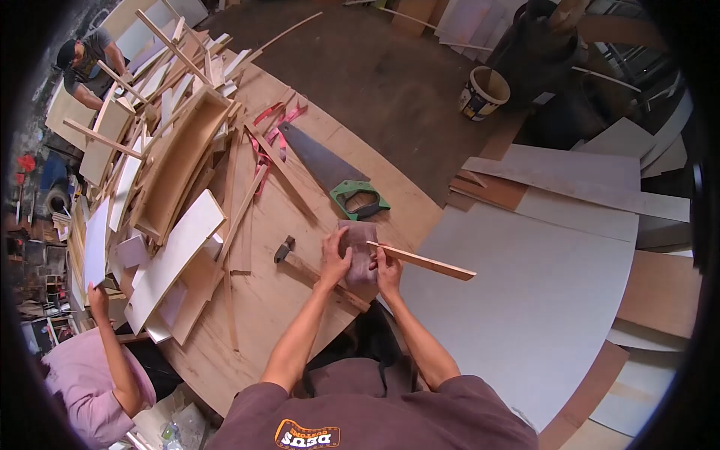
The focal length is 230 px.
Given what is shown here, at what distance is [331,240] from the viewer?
0.61 meters

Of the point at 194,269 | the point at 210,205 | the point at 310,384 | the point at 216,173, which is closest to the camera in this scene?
the point at 310,384

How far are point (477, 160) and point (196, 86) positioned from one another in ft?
5.43

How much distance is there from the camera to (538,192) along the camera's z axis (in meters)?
0.98

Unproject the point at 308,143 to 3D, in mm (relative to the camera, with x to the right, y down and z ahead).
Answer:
(-157, -234, 697)

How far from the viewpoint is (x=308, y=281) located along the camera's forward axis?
2.106 ft

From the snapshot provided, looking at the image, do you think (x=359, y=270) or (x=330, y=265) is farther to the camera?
(x=359, y=270)

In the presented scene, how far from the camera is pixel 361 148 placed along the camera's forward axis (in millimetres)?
700

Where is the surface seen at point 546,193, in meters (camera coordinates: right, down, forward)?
(1.021, -0.127, 0.925)

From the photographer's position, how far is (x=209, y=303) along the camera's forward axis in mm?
611

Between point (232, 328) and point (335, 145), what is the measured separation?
27.24 inches

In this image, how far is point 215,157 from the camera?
664mm

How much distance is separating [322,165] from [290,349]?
0.52m

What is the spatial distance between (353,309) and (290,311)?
0.624ft

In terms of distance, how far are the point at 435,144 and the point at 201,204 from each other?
150.6cm

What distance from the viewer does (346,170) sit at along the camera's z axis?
0.69 m

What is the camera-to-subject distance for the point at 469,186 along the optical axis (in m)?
1.36

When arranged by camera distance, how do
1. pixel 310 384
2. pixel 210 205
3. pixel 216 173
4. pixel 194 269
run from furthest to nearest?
pixel 216 173
pixel 194 269
pixel 210 205
pixel 310 384

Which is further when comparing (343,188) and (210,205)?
(343,188)

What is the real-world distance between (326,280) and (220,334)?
1.519 feet

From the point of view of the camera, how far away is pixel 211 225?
1.737ft

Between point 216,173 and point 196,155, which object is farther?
point 216,173

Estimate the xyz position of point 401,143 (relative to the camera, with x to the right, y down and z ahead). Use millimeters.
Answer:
(315, -531, 1588)
